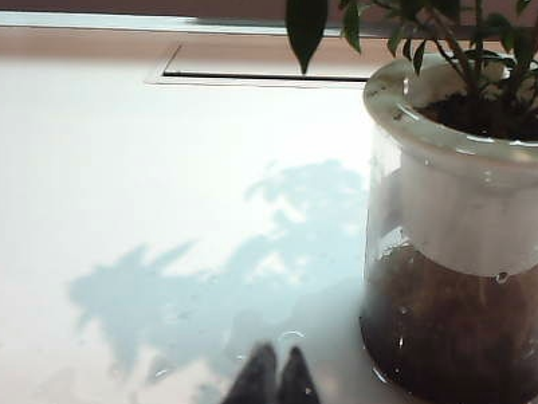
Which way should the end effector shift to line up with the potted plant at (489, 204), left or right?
Right.
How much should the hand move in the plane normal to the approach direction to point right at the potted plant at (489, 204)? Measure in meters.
Right 0.066 meters, down 0.061 meters.
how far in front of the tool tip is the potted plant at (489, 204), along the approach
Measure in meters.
0.127 meters.
